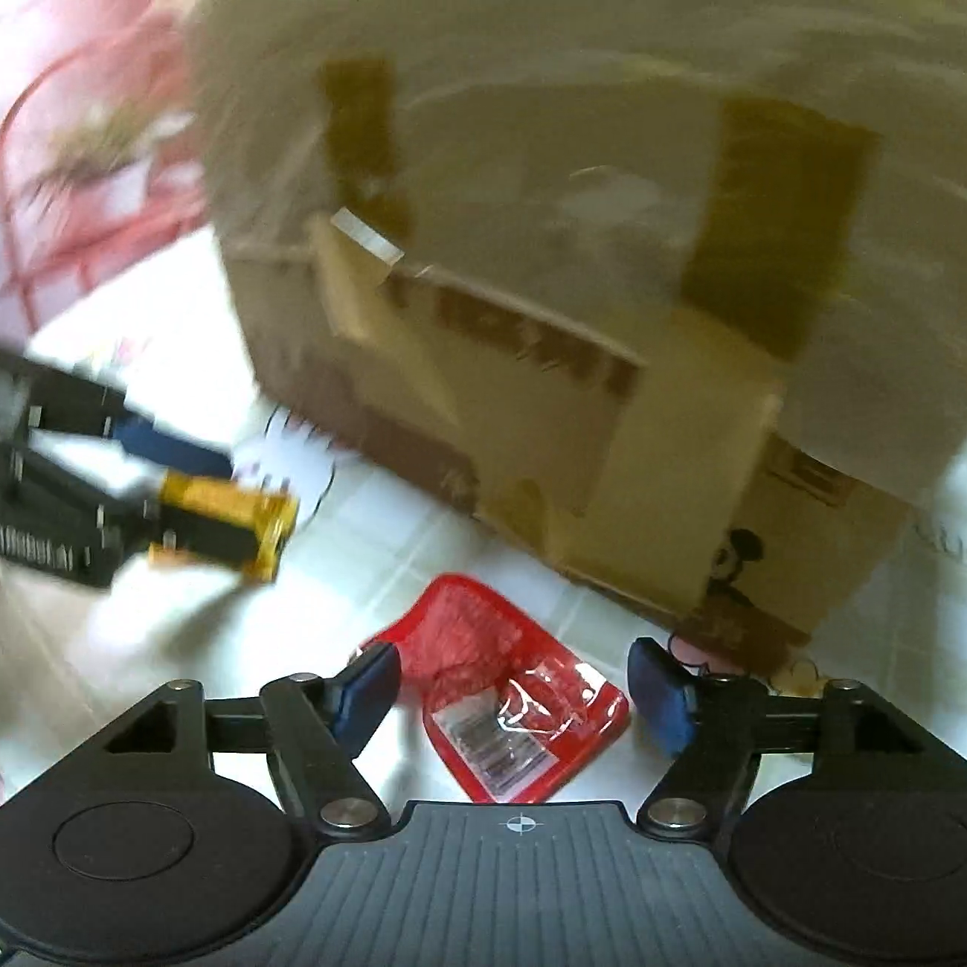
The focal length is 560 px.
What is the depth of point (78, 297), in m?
0.681
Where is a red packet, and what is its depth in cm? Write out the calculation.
Location: (517, 713)
Edge pixels: (433, 745), (550, 634)
Apparent span = √((550 - 433)² + (745 - 634)²) = 161 px
Physical span ≈ 5.3 cm
Distance from the camera = focal length × physical span / apparent span = 560 × 5.3 / 161 = 18.4 cm
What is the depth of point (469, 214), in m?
0.125
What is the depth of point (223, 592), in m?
0.200
